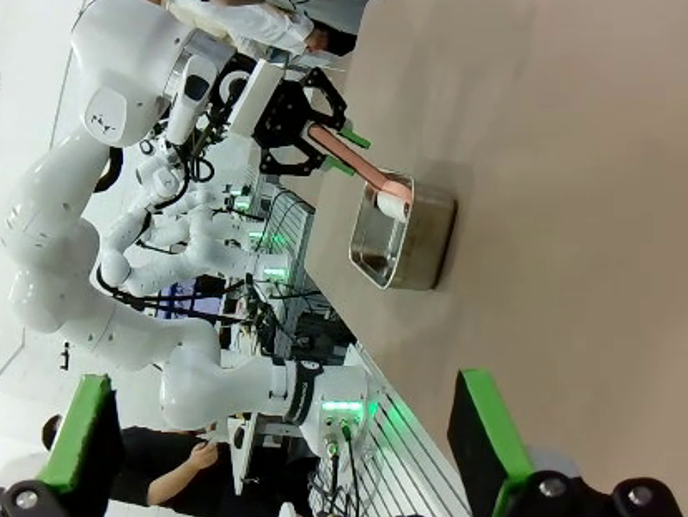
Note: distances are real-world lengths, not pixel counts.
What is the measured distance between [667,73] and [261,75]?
1.197 feet

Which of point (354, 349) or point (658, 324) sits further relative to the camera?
point (354, 349)

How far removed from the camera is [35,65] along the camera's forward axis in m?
4.111

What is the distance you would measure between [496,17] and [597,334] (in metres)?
0.394

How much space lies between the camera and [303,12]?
2295 millimetres

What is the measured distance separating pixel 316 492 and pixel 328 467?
11.6 cm

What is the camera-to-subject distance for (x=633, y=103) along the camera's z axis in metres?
0.387

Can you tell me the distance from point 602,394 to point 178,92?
480 mm

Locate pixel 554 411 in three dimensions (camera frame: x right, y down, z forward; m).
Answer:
(0.156, 0.113, 0.417)

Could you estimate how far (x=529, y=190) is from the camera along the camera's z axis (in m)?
0.510

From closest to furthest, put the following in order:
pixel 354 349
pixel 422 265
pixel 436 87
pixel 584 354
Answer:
pixel 584 354 < pixel 422 265 < pixel 436 87 < pixel 354 349

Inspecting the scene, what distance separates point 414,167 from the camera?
0.788 metres

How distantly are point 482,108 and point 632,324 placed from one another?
33.3cm

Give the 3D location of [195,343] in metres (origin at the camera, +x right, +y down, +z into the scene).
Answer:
(-0.267, 0.155, 1.056)

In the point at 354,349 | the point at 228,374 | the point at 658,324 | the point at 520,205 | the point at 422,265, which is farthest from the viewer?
the point at 354,349

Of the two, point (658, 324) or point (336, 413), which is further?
point (336, 413)

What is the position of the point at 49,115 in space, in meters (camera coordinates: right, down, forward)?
(-2.328, -1.123, 4.268)

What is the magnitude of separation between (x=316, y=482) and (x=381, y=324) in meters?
0.667

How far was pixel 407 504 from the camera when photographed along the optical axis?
35.62 inches

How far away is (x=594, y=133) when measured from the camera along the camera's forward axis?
1.414 ft

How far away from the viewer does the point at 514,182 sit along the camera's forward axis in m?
0.534

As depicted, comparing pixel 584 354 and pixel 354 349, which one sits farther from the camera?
pixel 354 349

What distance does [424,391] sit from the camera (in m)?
0.628
